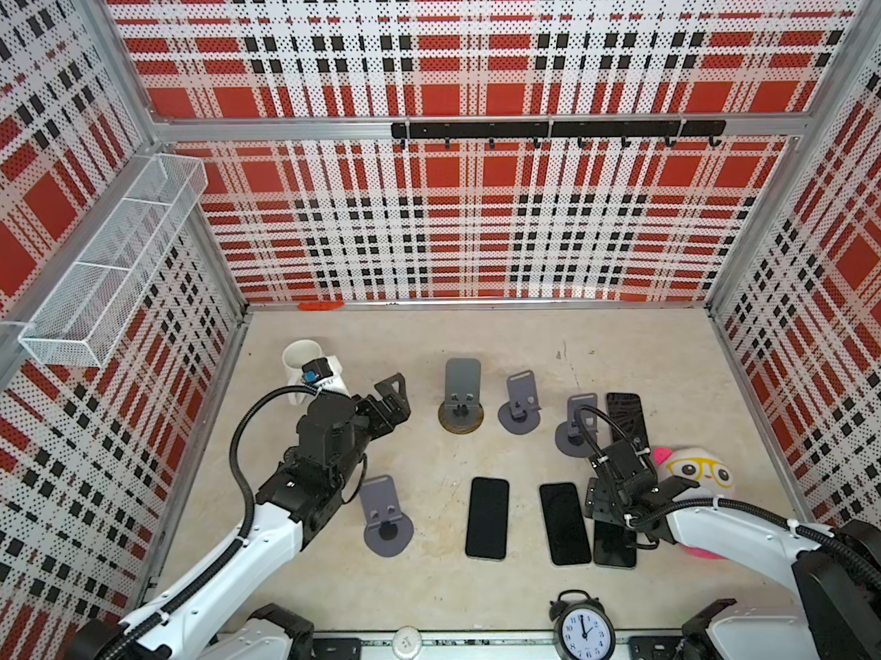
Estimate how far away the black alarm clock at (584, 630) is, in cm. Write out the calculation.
Opposite edges: (554, 637), (613, 623)
True size: about 9.1 cm
Apparent size = sqrt((613 - 554)^2 + (637 - 623)^2) = 61 px
Focal length: about 500 px
Depth = focal length * true size / apparent size = 500 * 9.1 / 61 = 74.6 cm
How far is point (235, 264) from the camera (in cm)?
117.4
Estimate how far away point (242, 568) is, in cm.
49.6
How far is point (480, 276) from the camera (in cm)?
124.9
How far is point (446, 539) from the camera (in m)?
0.875
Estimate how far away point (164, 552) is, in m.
0.873
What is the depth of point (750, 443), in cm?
99.4
